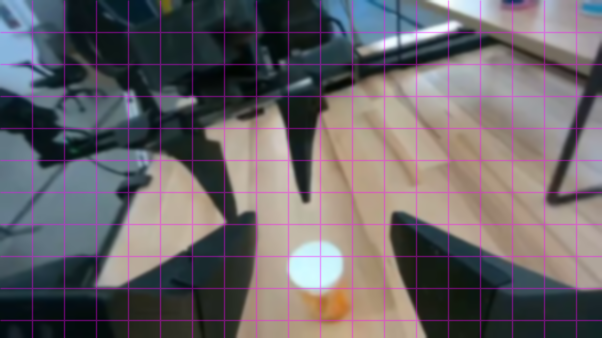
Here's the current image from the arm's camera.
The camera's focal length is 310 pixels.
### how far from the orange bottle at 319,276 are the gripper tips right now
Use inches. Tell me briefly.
5.5in.

